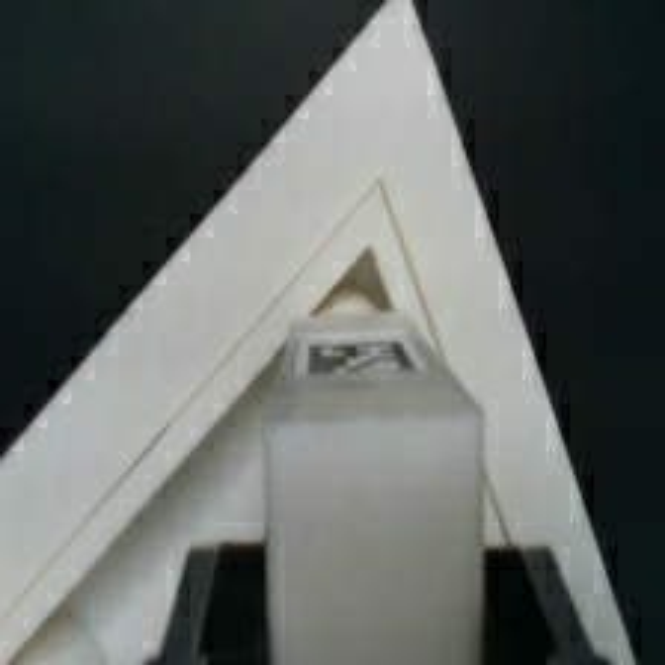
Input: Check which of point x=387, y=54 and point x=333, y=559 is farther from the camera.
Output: Point x=387, y=54.
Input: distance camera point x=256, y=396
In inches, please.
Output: 6.1 inches.
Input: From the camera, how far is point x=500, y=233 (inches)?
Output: 6.1 inches.
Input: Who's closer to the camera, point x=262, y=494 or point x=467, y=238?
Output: Point x=467, y=238.
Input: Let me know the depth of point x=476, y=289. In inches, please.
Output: 5.1 inches.
